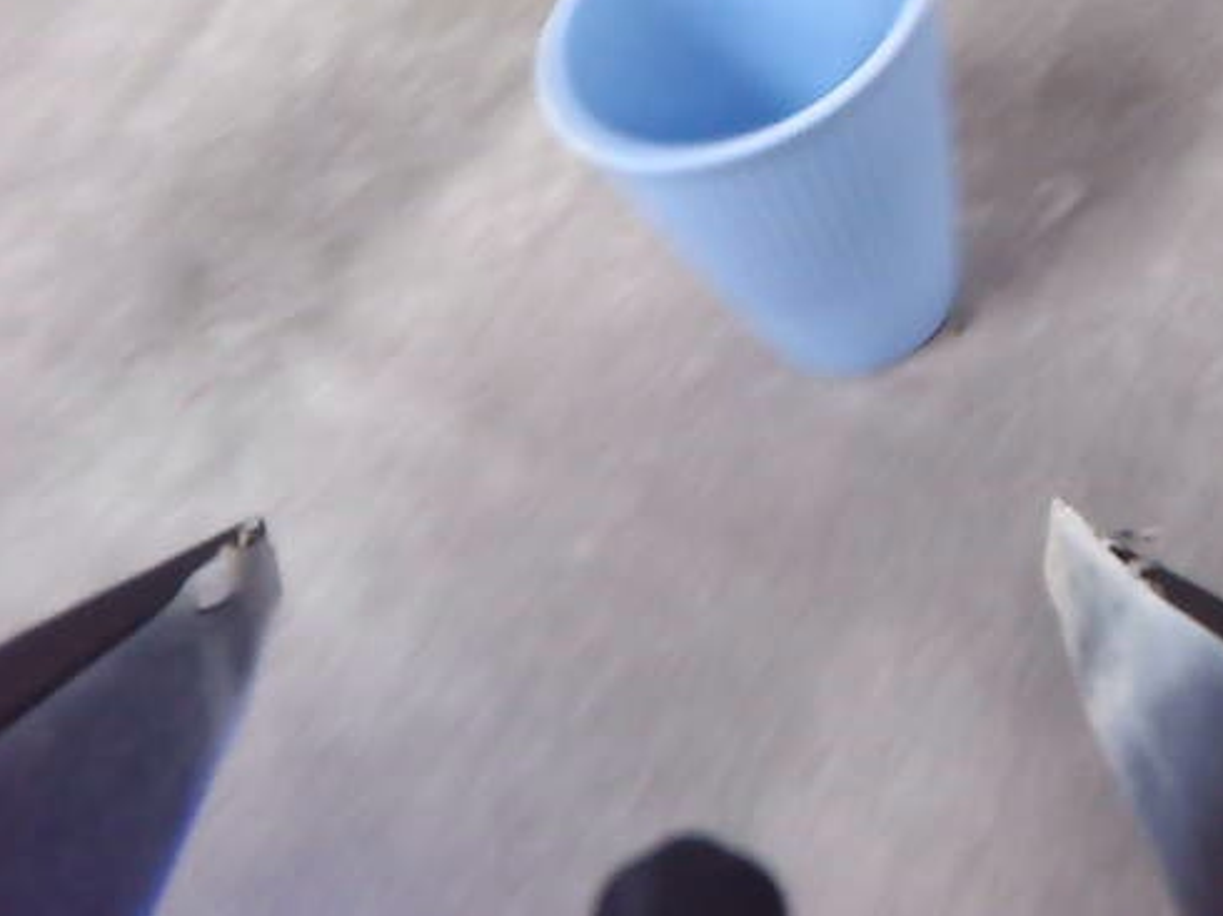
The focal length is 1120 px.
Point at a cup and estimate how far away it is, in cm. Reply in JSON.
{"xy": [740, 61], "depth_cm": 28.3}
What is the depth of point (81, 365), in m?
0.424
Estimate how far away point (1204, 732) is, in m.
0.103
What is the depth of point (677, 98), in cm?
27.7
